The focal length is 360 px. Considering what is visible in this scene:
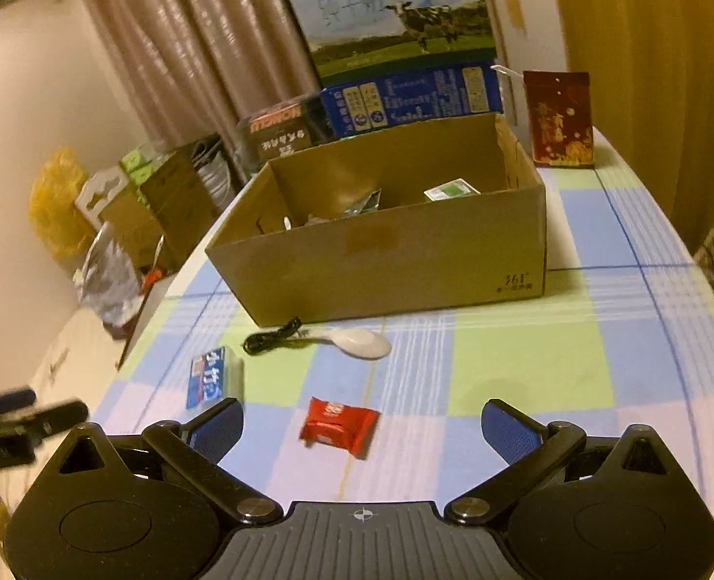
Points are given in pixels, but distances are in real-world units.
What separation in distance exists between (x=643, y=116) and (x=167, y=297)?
3.609 ft

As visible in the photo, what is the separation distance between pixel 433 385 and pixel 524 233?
16.6 centimetres

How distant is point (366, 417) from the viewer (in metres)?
0.321

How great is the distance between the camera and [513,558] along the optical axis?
0.041 meters

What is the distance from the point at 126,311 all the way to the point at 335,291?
109.5 cm

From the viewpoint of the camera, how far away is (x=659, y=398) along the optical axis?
23.6 centimetres

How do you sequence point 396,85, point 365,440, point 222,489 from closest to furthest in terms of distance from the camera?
point 222,489 < point 365,440 < point 396,85

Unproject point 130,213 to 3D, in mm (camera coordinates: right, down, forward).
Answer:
(-876, -311, 1209)

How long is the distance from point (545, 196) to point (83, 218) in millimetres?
1790

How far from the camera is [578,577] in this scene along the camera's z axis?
0.033 meters

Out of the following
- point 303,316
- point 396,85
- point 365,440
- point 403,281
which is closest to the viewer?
point 365,440

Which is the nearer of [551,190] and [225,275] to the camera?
[225,275]

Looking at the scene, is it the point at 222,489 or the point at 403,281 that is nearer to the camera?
the point at 222,489

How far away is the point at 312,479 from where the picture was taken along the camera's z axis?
0.297 m

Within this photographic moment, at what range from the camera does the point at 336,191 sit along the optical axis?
565 mm

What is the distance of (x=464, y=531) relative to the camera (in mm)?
49

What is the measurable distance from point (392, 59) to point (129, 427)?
0.667m

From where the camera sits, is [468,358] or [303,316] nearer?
[468,358]

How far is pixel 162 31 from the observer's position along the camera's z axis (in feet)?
4.418

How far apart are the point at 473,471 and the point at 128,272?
1.385m

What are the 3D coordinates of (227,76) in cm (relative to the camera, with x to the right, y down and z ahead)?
(-63.4, -106.4, 151.5)

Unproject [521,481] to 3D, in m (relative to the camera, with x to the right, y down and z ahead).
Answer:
(0.033, 0.038, 0.061)

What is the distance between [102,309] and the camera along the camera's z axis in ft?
3.725
